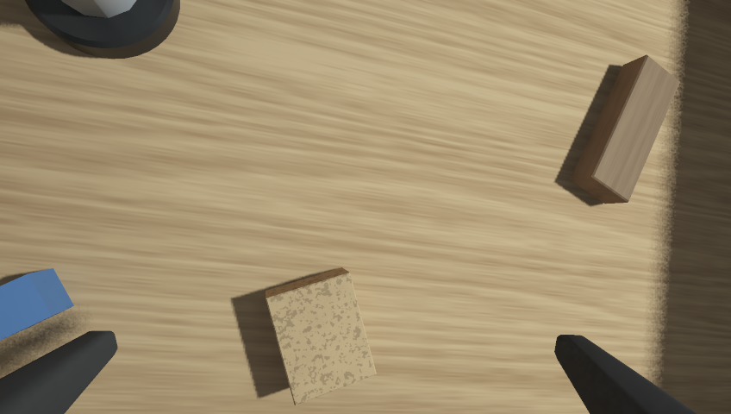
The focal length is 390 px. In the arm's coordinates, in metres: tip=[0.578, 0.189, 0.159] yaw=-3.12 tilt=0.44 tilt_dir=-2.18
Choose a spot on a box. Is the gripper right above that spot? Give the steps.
Box: pixel (320, 334)
Going straight down, the gripper lands at: (288, 260)
Offset right in the picture: about 0.020 m
Offset up in the picture: about -0.047 m
Picture right, in the arm's axes = (cos(yaw), sin(yaw)) = (cos(-3.12), sin(-3.12)) = (-1.000, -0.022)
Picture up, in the arm's axes = (-sin(yaw), cos(yaw)) = (0.022, -1.000)
Move = offset right * picture right + offset up * picture up = 0.020 * (-1.000, -0.022) + (-0.047) * (0.022, -1.000) = (-0.021, 0.047) m
Target = tip + move = (0.578, 0.189) + (-0.021, 0.047) = (0.557, 0.236) m
Length of the move = sqrt((-0.021)^2 + 0.047^2) = 0.051 m
Lined up (within 0.02 m)? 0.051 >= 0.02, so no
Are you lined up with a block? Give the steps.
Block: pixel (626, 131)
Going straight down, the gripper lands at: (288, 260)
Offset right in the picture: about 0.289 m
Offset up in the picture: about 0.107 m
Picture right, in the arm's axes = (cos(yaw), sin(yaw)) = (cos(-3.12), sin(-3.12)) = (-1.000, -0.022)
Picture up, in the arm's axes = (-sin(yaw), cos(yaw)) = (0.022, -1.000)
Move = offset right * picture right + offset up * picture up = 0.289 * (-1.000, -0.022) + 0.107 * (0.022, -1.000) = (-0.287, -0.113) m
Target = tip + move = (0.578, 0.189) + (-0.287, -0.113) = (0.291, 0.076) m
Length of the move = sqrt((-0.287)^2 + (-0.113)^2) = 0.308 m
Lined up (within 0.02 m)? 0.308 >= 0.02, so no
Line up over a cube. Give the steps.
Cube: pixel (31, 301)
Going straight down, the gripper lands at: (288, 260)
Offset right in the picture: about -0.148 m
Offset up in the picture: about -0.018 m
Picture right, in the arm's axes = (cos(yaw), sin(yaw)) = (cos(-3.12), sin(-3.12)) = (-1.000, -0.022)
Picture up, in the arm's axes = (-sin(yaw), cos(yaw)) = (0.022, -1.000)
Move = offset right * picture right + offset up * picture up = -0.148 * (-1.000, -0.022) + (-0.018) * (0.022, -1.000) = (0.148, 0.021) m
Target = tip + move = (0.578, 0.189) + (0.148, 0.021) = (0.726, 0.210) m
Length of the move = sqrt(0.148^2 + 0.021^2) = 0.149 m
Lined up already (within 0.02 m)? 0.149 >= 0.02, so no
